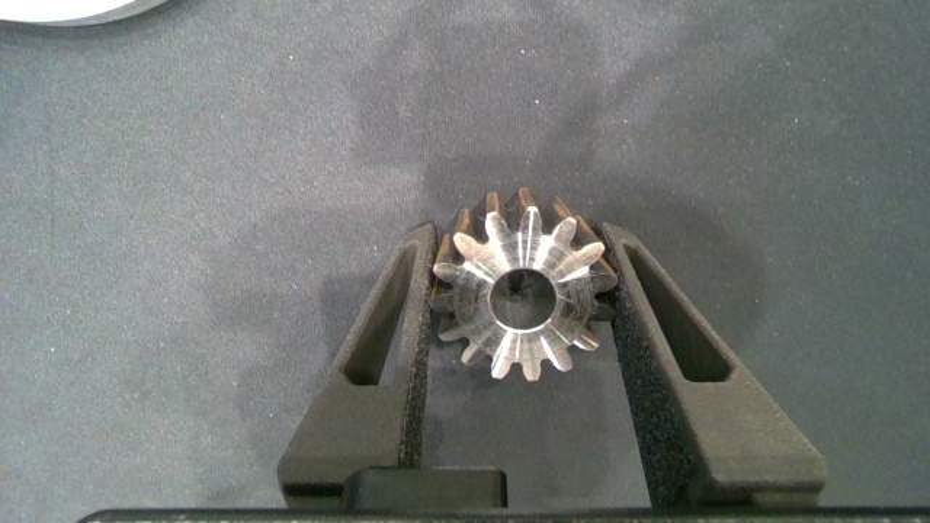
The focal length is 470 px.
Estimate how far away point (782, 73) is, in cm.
11.0
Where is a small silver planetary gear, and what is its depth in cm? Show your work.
Position in the image: (525, 275)
Opposite edges: (436, 262), (595, 307)
Apparent size = sqrt((595 - 436)^2 + (307 - 262)^2) = 165 px
True size: about 3.8 cm
Depth = focal length * true size / apparent size = 470 * 3.8 / 165 = 10.8 cm
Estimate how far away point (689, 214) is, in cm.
12.1
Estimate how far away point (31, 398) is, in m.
0.150
